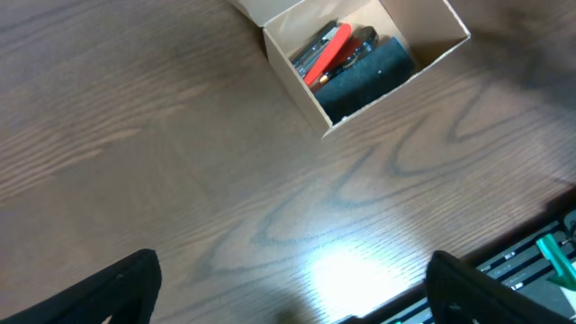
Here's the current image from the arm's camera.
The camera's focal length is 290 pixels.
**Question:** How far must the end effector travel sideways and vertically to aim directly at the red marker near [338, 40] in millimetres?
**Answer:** 66 millimeters right, then 47 millimeters up

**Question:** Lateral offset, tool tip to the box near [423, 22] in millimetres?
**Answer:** 169 millimeters right

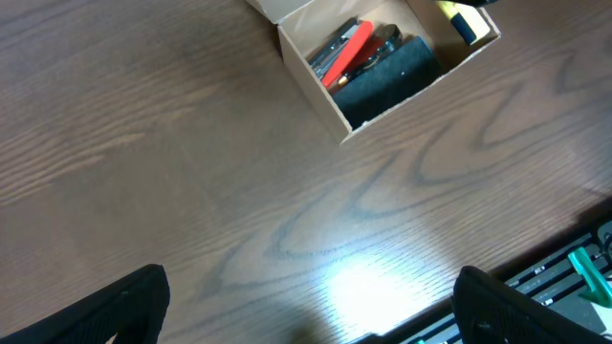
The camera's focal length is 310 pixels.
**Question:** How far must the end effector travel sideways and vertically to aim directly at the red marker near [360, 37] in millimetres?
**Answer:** 65 millimeters right, then 53 millimeters up

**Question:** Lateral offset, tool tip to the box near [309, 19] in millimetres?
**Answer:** 1 millimeter right

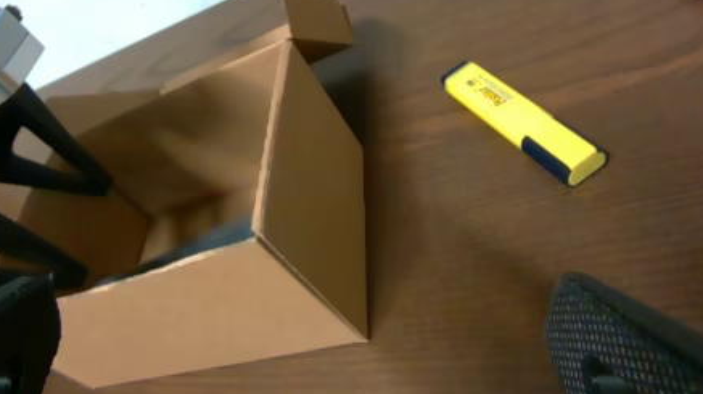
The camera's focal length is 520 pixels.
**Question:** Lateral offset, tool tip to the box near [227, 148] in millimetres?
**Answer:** 49 millimeters left

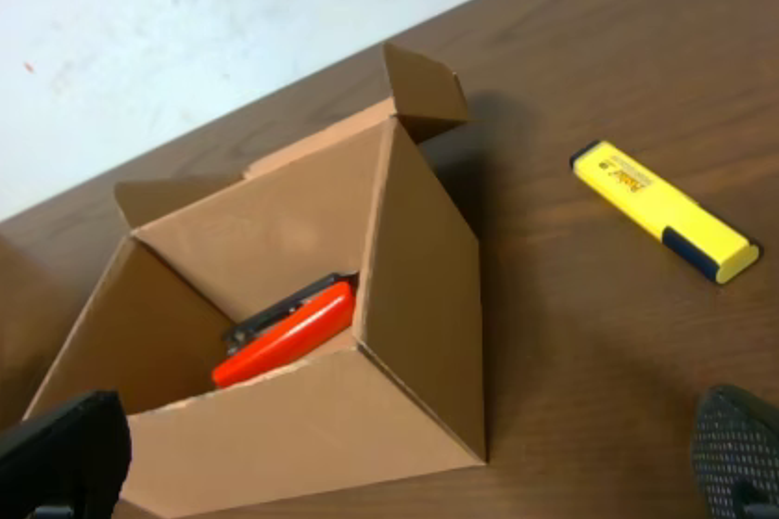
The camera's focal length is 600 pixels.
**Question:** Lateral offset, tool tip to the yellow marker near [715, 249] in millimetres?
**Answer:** 129 millimeters right

